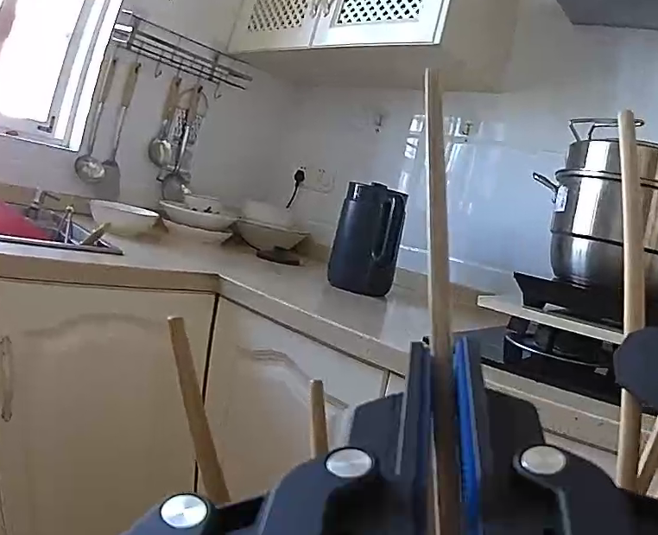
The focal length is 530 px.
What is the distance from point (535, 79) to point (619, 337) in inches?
30.22

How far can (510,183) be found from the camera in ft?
3.910

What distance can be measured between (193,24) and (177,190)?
459 millimetres

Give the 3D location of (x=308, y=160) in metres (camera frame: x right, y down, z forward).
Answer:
(-0.066, -0.323, 1.605)

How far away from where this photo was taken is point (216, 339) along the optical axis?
96.8cm

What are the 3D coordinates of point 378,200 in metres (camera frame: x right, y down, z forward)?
(0.098, -0.132, 1.054)

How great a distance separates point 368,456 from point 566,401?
56.0cm

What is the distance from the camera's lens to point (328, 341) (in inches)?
30.86

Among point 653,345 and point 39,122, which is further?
point 39,122

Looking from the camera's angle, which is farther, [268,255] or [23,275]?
[268,255]

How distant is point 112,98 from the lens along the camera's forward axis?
1.250 metres

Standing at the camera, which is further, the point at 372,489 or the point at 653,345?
the point at 653,345

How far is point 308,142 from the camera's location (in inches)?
63.31

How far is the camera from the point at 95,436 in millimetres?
825

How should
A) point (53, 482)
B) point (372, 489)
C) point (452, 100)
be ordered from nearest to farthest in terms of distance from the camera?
point (372, 489)
point (53, 482)
point (452, 100)

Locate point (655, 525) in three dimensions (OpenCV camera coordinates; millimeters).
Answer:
(48, 42, 64)

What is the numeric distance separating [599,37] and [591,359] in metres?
0.776

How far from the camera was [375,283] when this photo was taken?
1075 millimetres

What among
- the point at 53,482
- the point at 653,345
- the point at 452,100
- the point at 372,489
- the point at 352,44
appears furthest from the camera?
the point at 452,100

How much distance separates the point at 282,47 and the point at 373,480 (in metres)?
1.352

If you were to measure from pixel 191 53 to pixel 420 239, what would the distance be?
81.4cm

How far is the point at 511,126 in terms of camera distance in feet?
3.897

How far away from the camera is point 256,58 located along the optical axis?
1430 mm
